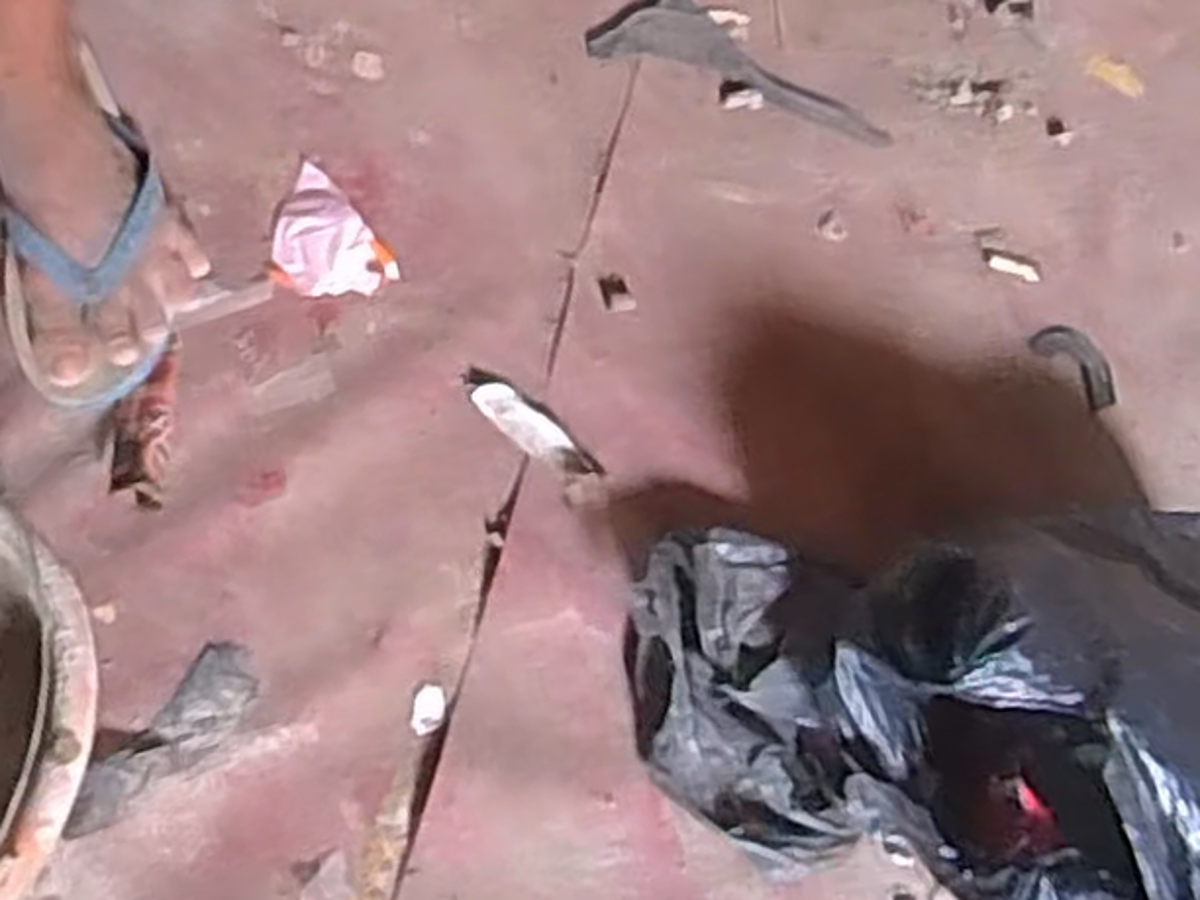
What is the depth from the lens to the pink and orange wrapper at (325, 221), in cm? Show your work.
Edge pixels: (310, 159), (310, 299)
Physical size across the line of sight ≈ 9.2 cm
Apparent size = 299 - 159 = 140 px
Focal length ≈ 1330 px
Distance from the camera = focal length · physical size / apparent size = 1330 · 9.2 / 140 = 87.4 cm
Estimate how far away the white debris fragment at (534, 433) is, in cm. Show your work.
Edge pixels: (477, 382), (587, 476)
Physical size across the line of sight ≈ 9.1 cm
Apparent size = √((587 - 477)² + (476 - 382)²) = 145 px
Distance from the camera = focal length · physical size / apparent size = 1330 · 9.1 / 145 = 83.5 cm
